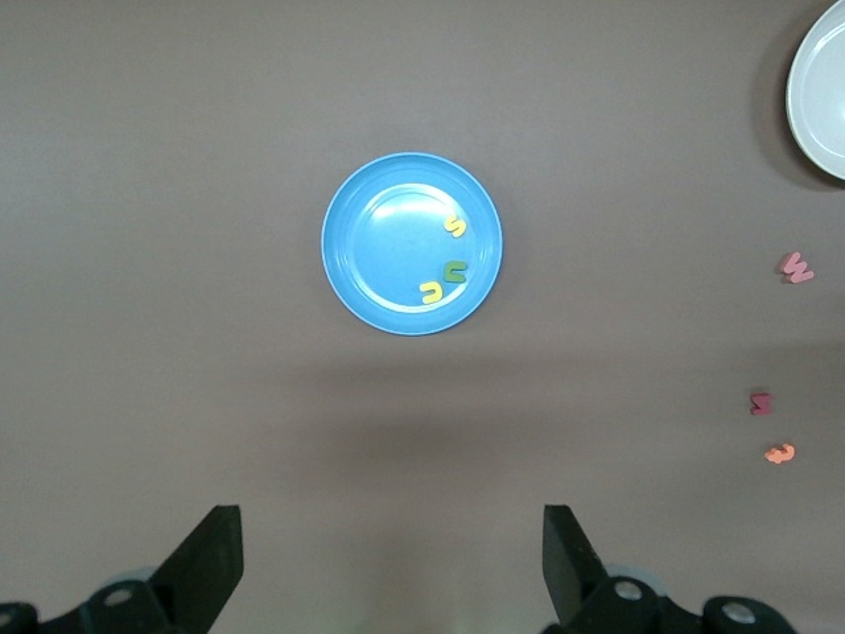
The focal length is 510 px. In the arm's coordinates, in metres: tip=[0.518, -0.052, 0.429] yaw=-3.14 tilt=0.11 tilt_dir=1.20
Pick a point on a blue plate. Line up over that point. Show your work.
Blue plate: at (412, 230)
Where the gripper would land: (432, 306)
Offset right in the picture ≈ -0.021 m
Offset up in the picture ≈ 0.085 m
Picture right, in the arm's axes = (cos(yaw), sin(yaw)) = (cos(-3.14), sin(-3.14)) = (-1.000, -0.002)
Picture up, in the arm's axes = (-sin(yaw), cos(yaw)) = (0.002, -1.000)
Move = offset right * picture right + offset up * picture up = -0.021 * (-1.000, -0.002) + 0.085 * (0.002, -1.000) = (0.021, -0.085) m
Goal = tip + move = (0.518, -0.052) + (0.021, -0.085) = (0.539, -0.137) m
Distance to move = sqrt(0.021^2 + (-0.085)^2) = 0.088 m
Already lined up (within 0.02 m)? 0.088 >= 0.02, so no
